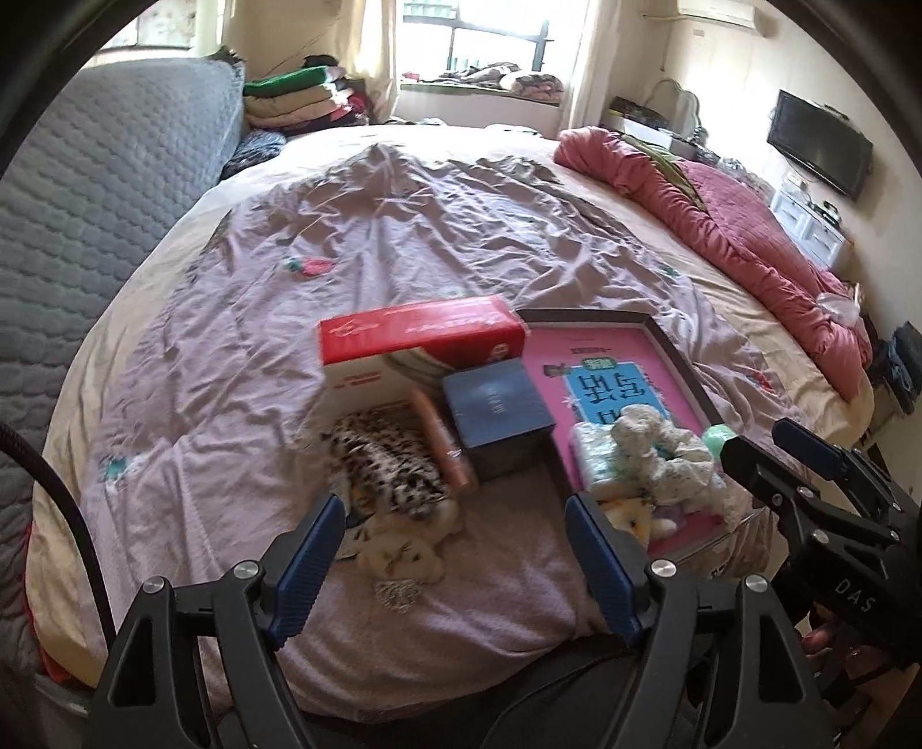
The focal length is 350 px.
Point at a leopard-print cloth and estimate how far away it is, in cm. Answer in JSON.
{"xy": [382, 456], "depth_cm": 22.9}
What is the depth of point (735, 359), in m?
0.45
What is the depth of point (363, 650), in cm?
19.8
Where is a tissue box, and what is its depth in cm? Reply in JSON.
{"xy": [501, 414], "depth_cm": 27.3}
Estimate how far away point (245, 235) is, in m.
0.50
